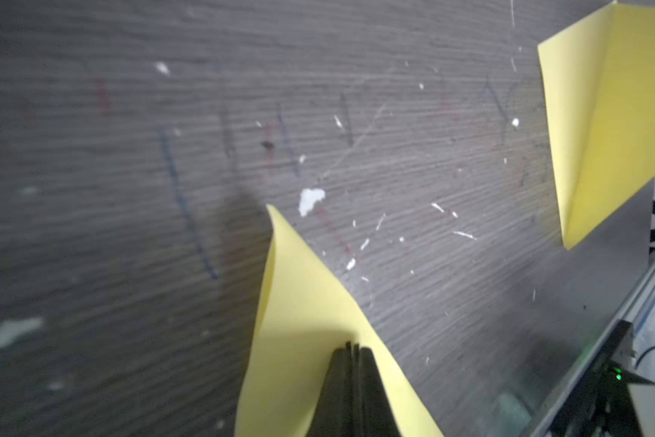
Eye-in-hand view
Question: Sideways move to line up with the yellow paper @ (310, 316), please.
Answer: My estimate is 0.011 m to the left.

